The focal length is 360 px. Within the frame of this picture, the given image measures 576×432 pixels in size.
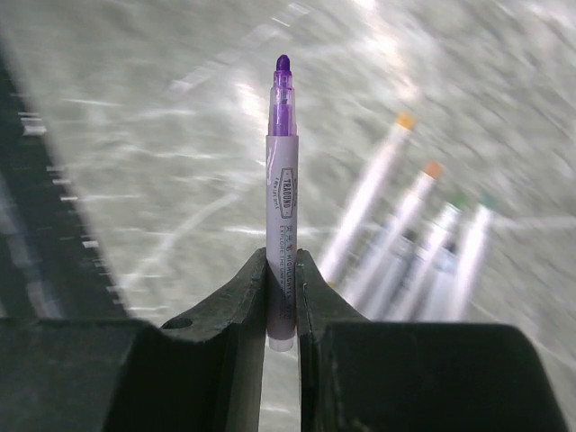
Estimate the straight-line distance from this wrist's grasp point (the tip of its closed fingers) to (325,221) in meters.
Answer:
0.075

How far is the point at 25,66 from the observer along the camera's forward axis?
0.857ft

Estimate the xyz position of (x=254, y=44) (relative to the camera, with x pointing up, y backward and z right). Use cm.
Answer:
(10.4, -21.5, -2.5)

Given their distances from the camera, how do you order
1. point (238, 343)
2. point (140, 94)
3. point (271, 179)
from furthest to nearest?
point (140, 94), point (271, 179), point (238, 343)

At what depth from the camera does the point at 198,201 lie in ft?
0.784

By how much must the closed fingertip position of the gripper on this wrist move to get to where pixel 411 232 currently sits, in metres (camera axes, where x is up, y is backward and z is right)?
(0.008, -0.054, 0.073)

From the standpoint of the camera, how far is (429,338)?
1.29 inches

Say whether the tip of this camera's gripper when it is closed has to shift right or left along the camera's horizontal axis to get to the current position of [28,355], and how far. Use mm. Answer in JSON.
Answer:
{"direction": "left", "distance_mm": 19}

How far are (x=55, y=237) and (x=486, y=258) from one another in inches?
11.96

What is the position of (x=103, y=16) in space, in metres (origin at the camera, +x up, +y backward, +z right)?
(0.135, -0.239, -0.131)

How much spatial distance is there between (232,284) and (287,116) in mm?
60

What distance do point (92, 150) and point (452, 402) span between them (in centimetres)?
28.5

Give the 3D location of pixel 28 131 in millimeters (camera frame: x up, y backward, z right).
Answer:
(63, -267, -203)

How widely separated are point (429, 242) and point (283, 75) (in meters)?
0.126

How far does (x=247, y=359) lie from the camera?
0.083 metres

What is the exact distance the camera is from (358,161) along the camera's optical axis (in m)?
0.209

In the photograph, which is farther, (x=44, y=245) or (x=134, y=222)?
(x=44, y=245)

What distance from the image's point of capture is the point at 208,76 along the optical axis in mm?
225

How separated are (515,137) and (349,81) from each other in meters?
0.094

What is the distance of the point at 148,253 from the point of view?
0.255m

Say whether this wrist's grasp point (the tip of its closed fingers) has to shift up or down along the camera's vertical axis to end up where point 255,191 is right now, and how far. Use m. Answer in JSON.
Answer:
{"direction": "up", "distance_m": 0.033}

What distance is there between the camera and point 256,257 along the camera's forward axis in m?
0.132

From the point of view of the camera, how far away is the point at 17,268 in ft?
0.935

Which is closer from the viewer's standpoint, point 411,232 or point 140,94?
point 411,232

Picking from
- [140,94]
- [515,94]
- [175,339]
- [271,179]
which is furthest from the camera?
[140,94]

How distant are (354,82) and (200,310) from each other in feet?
0.541

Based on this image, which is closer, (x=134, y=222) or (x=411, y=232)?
(x=411, y=232)
